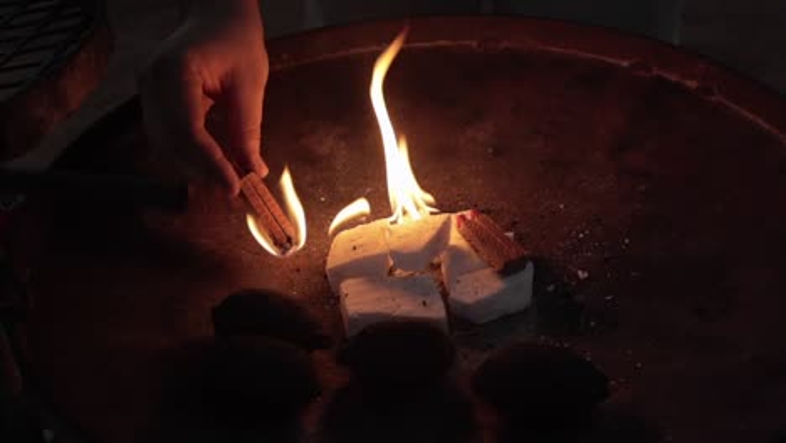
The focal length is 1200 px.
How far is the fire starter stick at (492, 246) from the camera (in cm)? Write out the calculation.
Endpoints: (458, 212), (520, 270)
True span: about 3.3 cm
Span in pixels = sqrt((520 - 458)^2 + (270 - 212)^2) = 85 px
Depth = focal length * true span / span in pixels = 1200 * 3.3 / 85 = 46.6 cm
